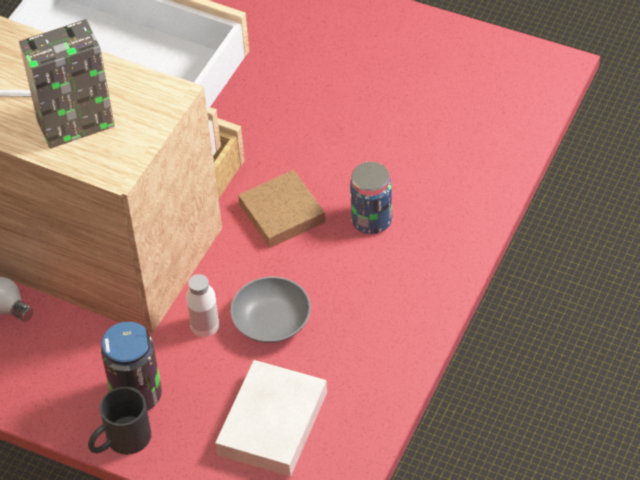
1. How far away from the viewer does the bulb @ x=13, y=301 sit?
roughly 3.03 meters
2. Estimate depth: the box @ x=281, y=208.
roughly 3.15 meters
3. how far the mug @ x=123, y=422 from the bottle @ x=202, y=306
roughly 0.21 meters
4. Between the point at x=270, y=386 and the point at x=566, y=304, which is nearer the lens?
the point at x=270, y=386
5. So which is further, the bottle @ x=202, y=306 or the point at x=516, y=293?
the point at x=516, y=293
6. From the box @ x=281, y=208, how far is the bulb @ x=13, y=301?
roughly 0.45 meters
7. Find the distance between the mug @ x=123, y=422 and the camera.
roughly 2.94 meters
